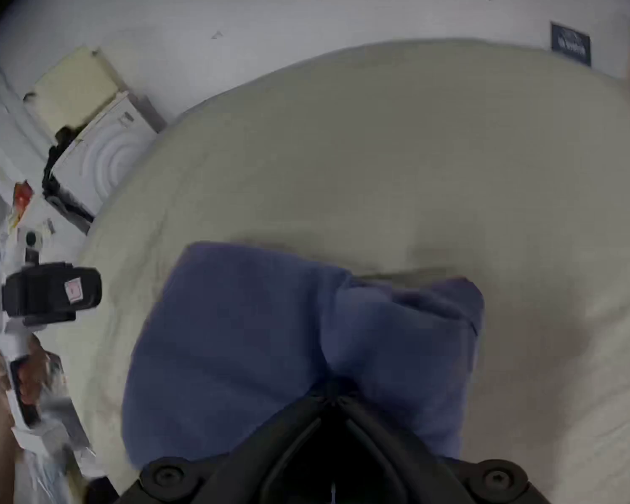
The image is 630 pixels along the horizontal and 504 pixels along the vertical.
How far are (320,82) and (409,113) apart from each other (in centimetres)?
22.8

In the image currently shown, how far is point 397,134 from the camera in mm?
200

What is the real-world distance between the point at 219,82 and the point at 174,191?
881 mm

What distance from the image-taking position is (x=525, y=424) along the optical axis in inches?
2.40

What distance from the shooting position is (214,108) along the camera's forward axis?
59.5 centimetres

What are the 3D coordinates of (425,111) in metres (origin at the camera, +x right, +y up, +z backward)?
(0.110, 0.150, -0.207)

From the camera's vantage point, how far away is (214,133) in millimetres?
421

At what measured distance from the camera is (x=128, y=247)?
1.156ft

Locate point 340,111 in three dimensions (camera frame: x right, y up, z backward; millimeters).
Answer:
(27, 171, -260)

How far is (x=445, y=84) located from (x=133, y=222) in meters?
0.567

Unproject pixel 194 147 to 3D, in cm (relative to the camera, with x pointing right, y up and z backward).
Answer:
(-25.5, 22.2, -43.7)

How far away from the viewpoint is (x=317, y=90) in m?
0.336

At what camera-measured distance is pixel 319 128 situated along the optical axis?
25.6cm

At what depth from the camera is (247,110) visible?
16.66 inches

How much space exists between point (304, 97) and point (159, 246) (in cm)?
30.8

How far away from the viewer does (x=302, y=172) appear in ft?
0.720
